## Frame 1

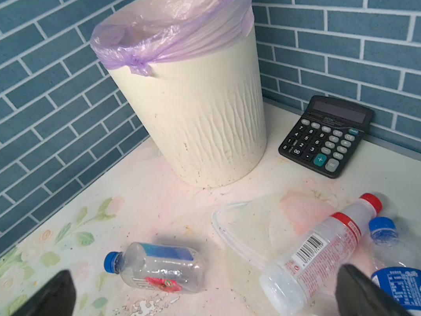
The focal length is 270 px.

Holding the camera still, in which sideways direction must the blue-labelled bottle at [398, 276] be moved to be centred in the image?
Left.

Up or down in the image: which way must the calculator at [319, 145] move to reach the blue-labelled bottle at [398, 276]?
Down.

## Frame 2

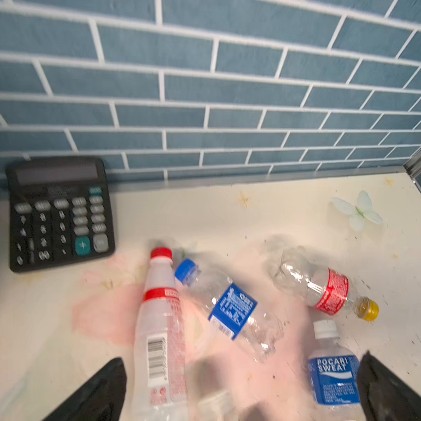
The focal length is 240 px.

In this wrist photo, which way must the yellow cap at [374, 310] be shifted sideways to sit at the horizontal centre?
Left.

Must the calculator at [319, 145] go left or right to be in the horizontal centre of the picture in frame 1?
Left.

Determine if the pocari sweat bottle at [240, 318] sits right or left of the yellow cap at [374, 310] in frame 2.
Left.

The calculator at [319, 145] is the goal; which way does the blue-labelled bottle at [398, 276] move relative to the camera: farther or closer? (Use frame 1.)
Farther.

